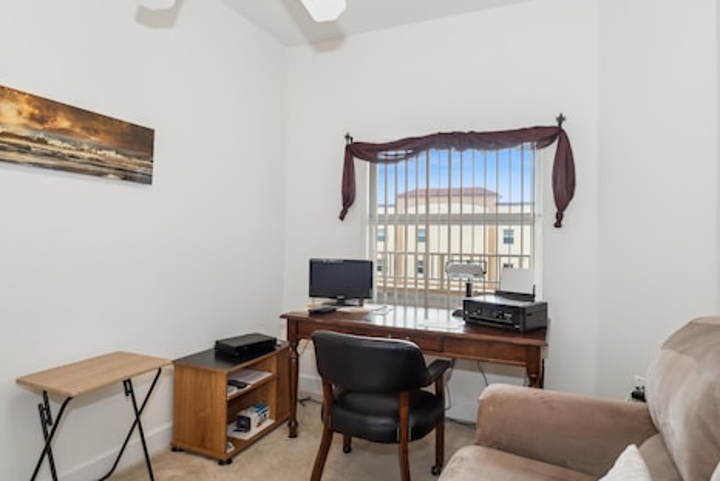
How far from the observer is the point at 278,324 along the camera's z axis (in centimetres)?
361

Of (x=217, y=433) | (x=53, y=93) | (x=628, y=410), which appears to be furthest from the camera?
(x=217, y=433)

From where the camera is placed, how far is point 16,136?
1.87m

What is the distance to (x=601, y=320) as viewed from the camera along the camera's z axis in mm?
2642

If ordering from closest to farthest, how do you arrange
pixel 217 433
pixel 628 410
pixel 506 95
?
pixel 628 410
pixel 217 433
pixel 506 95

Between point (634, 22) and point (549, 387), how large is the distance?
7.64 feet

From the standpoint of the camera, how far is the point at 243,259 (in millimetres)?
3251

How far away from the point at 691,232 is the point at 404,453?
1.83 metres

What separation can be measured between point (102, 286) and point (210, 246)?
80 centimetres

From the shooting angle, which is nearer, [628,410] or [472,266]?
[628,410]

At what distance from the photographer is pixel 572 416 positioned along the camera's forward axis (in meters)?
1.55

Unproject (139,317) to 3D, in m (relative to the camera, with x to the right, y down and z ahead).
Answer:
(-1.27, 0.45, 2.46)

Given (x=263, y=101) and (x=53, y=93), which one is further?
(x=263, y=101)

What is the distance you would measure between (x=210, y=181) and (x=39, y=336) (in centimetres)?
137

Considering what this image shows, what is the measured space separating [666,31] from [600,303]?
1.61 m

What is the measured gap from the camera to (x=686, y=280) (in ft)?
7.05

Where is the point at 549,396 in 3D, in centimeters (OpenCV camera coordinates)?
(75, 61, 165)

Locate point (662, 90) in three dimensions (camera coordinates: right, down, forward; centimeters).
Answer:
(167, -83, 227)

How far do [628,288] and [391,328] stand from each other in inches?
56.0

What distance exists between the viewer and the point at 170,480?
7.41 feet

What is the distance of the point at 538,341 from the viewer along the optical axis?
7.19 feet

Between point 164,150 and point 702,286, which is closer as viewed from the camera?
point 702,286

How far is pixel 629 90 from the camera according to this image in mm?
2462
